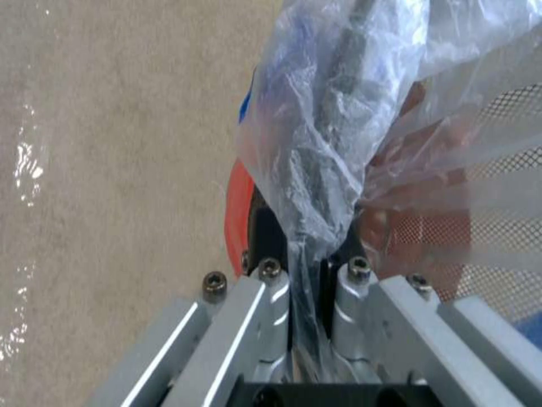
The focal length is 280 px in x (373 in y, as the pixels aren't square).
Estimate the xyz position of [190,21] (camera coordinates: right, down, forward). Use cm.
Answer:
(-14.5, -24.6, 49.4)

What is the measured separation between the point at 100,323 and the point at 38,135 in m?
0.238

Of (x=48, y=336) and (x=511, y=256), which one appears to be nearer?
(x=511, y=256)

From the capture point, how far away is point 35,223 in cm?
41.2

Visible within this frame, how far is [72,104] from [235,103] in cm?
26.3

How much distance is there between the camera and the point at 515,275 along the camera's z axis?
0.182 meters

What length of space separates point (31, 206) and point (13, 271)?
2.91 inches

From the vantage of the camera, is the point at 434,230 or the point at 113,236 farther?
the point at 113,236

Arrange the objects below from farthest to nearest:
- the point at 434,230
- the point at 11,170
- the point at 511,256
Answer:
the point at 11,170, the point at 434,230, the point at 511,256

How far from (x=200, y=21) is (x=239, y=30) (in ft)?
0.235

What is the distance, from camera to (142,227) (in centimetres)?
45.4

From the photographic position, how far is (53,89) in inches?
16.84

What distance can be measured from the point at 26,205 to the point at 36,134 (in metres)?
0.082

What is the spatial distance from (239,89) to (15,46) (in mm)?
344

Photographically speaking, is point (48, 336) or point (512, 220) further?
point (48, 336)

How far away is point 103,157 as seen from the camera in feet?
1.455

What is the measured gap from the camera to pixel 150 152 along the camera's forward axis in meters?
0.464

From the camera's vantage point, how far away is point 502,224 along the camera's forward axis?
0.189 m

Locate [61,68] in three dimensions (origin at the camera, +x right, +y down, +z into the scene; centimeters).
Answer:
(-33.2, -16.1, 43.2)

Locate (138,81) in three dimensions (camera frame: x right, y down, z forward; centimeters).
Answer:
(-22.6, -15.6, 46.4)

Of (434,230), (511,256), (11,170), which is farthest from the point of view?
(11,170)

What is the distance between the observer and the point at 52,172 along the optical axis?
422mm

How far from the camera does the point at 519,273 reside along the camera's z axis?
7.11 inches
